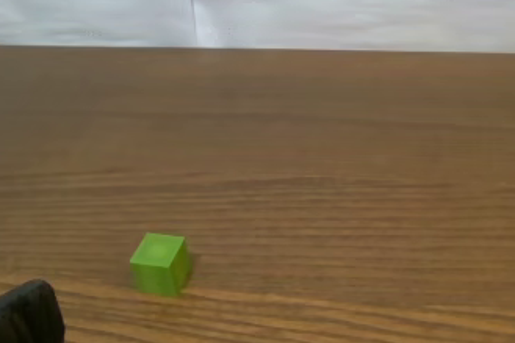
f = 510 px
Relative to the end effector, the small green cube seen at (160, 260) falls on the left.
Measured from the camera, the small green cube seen at (160, 260) is 31.4 centimetres away.
